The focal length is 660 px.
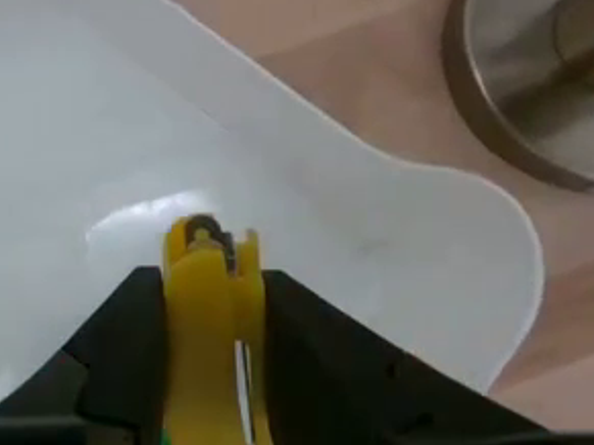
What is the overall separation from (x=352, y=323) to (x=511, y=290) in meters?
0.08

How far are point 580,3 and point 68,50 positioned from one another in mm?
163

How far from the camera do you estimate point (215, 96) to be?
214mm

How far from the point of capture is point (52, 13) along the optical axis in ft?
0.71

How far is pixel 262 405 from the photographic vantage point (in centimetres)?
9.9

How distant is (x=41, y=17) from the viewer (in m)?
0.21

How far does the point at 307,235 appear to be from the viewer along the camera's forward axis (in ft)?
0.73

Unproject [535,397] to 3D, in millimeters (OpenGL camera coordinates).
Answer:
(74, -55, -234)

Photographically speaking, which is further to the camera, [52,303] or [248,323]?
[52,303]

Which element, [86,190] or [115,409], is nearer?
[115,409]

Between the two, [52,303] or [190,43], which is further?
[52,303]

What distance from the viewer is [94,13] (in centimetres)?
21.0

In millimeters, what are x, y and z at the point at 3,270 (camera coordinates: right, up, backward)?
(-96, -16, -204)

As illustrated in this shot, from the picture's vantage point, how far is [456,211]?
16.8 cm

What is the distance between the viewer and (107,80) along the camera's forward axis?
217mm

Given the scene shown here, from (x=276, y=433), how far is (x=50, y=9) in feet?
0.59

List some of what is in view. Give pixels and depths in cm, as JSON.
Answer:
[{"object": "small yellow stapler", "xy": [213, 360], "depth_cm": 9.4}]
